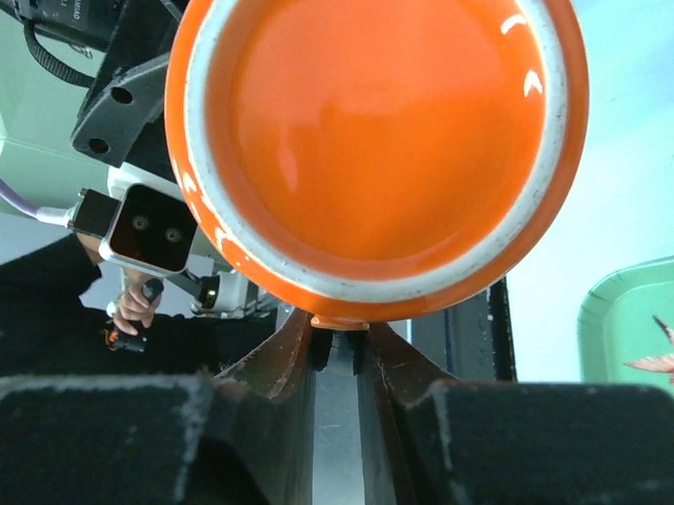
Question: What's the camera's distance to the point at 519,80 in inches?
Answer: Approximately 3.5 in

Question: I want to know how far the point at 254,82 is from the camera. I need it in inches.
Answer: Approximately 3.6 in

Question: Estimate the depth separation of the point at 528,371 relative to the point at 441,66. I need it in inches.
Answer: Approximately 10.3 in

Question: The point at 587,233 or the point at 553,210, farther from camera?
Answer: The point at 587,233

Question: What depth does the camera see the point at 262,164 at in inches?
Answer: Approximately 3.6 in

